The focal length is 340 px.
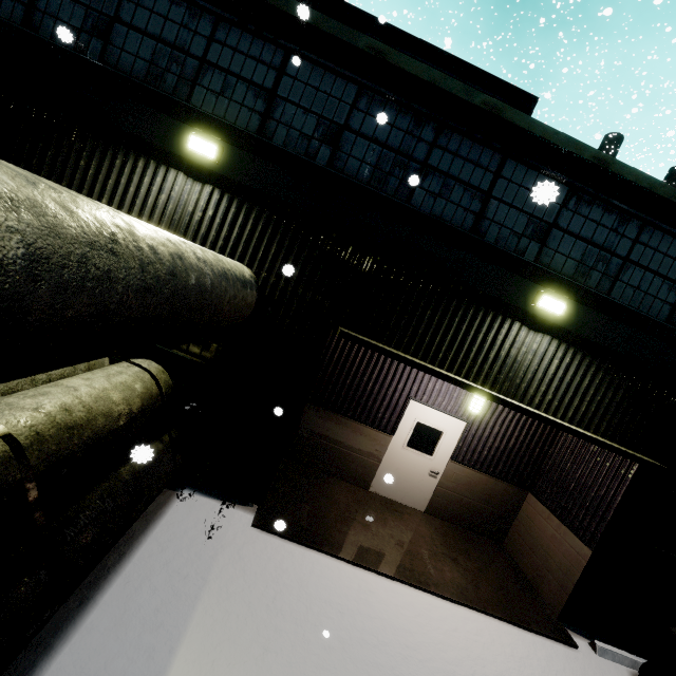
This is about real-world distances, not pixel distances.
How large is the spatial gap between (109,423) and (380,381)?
5.40 meters

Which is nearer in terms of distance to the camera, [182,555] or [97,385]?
[97,385]

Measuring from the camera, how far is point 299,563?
17.1 feet

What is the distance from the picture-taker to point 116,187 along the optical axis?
5.39 meters

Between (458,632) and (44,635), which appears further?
(458,632)

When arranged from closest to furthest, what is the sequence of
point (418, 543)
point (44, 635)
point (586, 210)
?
point (44, 635)
point (586, 210)
point (418, 543)

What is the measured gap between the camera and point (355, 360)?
783 centimetres

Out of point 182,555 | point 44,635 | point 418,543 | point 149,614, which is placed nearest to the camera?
point 44,635

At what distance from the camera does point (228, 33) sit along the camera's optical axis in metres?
5.32

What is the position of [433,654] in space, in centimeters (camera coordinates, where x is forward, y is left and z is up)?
(465, -132, -435)

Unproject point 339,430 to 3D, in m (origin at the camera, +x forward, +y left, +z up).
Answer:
(8.00, -0.04, -2.19)

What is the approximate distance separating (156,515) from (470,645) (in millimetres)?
5059

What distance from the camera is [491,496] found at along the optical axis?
828 cm

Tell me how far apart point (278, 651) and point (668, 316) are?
7953 millimetres

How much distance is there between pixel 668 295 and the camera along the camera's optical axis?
597 cm

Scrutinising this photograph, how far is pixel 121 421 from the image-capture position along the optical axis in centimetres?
417

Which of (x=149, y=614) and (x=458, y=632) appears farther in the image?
(x=458, y=632)

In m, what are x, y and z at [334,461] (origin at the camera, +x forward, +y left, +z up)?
(8.07, 0.09, -2.94)

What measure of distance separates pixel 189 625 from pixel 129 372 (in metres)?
3.17

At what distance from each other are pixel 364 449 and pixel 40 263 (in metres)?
7.57

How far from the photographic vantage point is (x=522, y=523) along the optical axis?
8.11 meters

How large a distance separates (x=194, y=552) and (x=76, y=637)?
4.96 ft

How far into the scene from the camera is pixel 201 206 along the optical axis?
5457 millimetres
